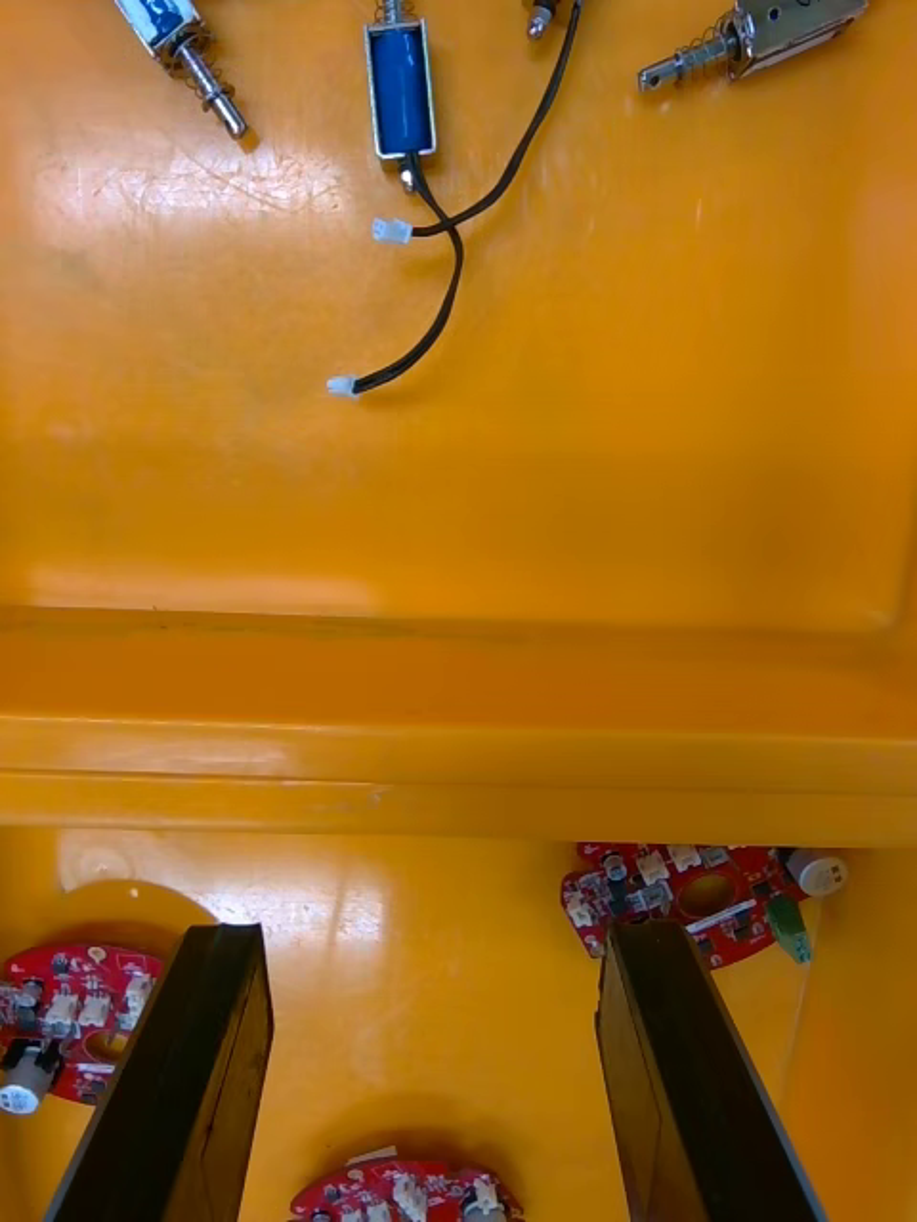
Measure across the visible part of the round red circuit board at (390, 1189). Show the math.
Actual size ≈ 7.5 cm
Opposite edges: (308, 1189), (505, 1189)
Size in pixels = 505 - 308 = 197 px
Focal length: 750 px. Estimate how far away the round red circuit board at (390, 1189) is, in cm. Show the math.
Depth = focal length * actual size / size in pixels = 750 * 7.5 / 197 = 28.6 cm
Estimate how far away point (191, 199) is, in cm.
20.1
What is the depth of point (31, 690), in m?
0.184
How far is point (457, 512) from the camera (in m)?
0.225
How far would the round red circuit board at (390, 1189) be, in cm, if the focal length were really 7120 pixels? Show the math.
Depth = focal length * actual size / size in pixels = 7120 * 7.5 / 197 = 271.1 cm
